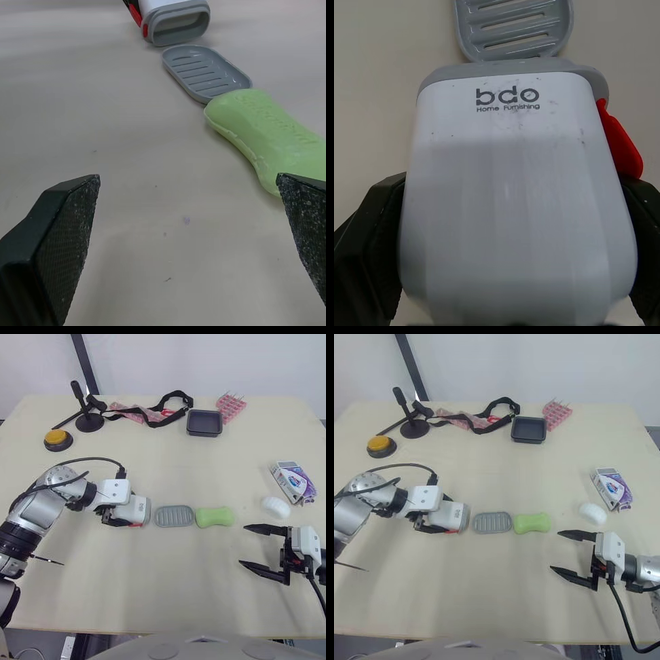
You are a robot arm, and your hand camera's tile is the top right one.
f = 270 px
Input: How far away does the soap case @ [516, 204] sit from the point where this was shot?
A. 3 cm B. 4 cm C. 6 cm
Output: C. 6 cm
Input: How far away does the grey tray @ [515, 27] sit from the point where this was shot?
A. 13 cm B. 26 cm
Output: A. 13 cm
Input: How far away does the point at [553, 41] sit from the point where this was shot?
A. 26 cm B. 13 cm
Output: B. 13 cm
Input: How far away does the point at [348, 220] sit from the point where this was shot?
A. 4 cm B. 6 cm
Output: B. 6 cm
